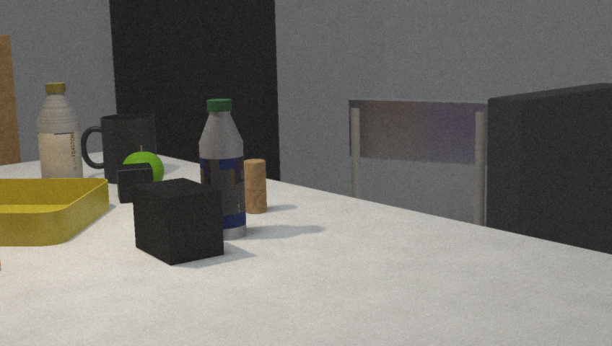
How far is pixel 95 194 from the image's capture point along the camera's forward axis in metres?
1.187

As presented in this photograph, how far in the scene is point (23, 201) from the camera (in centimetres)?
128.0

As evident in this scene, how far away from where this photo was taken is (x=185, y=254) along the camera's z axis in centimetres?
97.3

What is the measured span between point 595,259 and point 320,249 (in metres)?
0.310

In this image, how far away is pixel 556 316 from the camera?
2.561 ft

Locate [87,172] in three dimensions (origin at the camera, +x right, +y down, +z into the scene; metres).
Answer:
(-0.393, -0.001, 1.542)

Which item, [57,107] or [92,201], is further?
[57,107]

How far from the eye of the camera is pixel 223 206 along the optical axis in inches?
41.54

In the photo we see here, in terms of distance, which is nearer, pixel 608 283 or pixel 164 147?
pixel 608 283

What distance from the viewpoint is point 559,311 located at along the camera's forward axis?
79.3cm

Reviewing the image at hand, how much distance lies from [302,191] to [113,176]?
33.0 cm

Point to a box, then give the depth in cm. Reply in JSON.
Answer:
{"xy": [178, 220], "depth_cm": 96.2}

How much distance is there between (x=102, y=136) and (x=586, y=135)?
1305mm

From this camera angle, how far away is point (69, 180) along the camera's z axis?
126.7cm

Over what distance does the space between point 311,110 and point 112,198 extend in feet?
11.441

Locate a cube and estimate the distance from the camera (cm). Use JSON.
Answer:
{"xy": [131, 177], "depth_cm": 128.1}

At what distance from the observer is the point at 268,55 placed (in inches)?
90.01

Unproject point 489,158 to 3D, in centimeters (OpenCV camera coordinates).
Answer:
(44.9, -3.6, 209.3)

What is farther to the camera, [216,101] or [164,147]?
[164,147]
